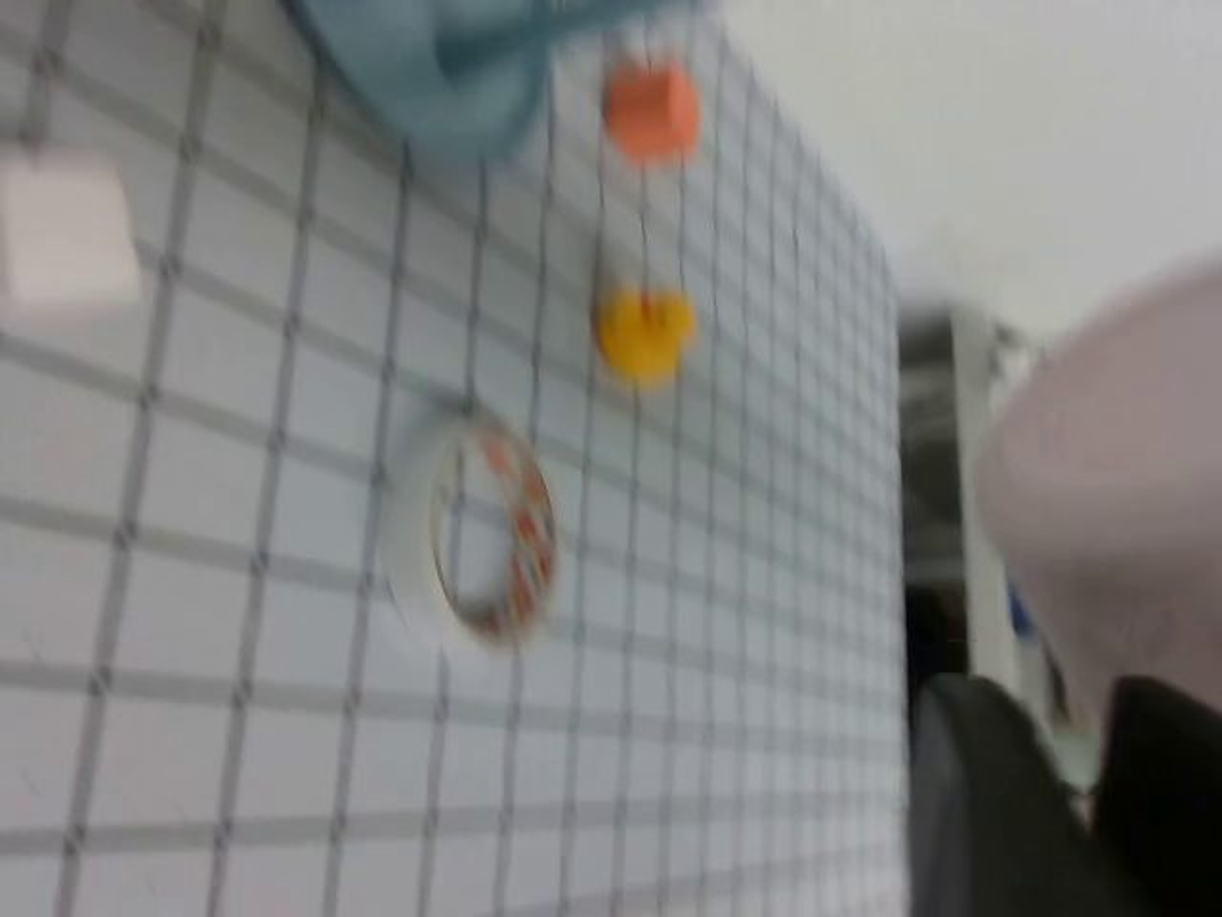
1. Check whether the yellow duck measures more than 1 inch from side to side. Answer yes or no.
yes
2. What's the distance between the yellow duck located at [646, 329] and the tape roll located at [468, 629] (inches)? Round it.
8
3. Hey, which is nearer the camera, the yellow duck or the tape roll?
tape roll
